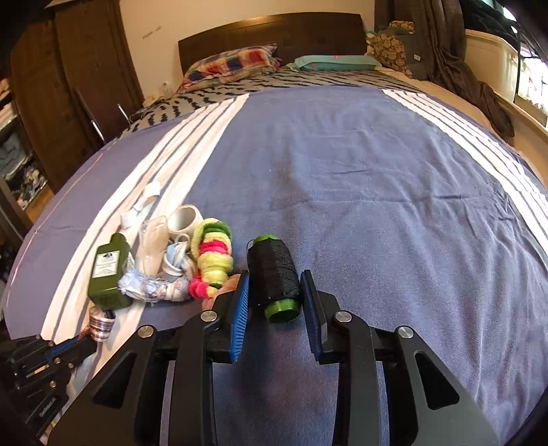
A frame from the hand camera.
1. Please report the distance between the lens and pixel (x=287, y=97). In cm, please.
I'd estimate 49.4 centimeters.
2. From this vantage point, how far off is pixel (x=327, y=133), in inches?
About 11.7 inches from the camera.
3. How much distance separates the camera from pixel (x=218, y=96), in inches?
31.3 inches from the camera.
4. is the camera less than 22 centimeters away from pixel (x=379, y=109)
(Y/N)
N.
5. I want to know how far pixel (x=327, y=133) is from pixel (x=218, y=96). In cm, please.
Estimated: 74.1 centimeters.
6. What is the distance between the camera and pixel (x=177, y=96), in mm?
Close to 1110 millimeters.
